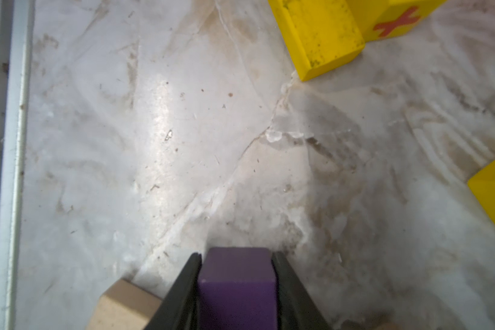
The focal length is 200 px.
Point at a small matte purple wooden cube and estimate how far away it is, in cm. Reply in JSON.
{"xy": [236, 279], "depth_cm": 7.6}
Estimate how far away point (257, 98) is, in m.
0.11
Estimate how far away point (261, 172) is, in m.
0.11
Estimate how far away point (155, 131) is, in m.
0.11
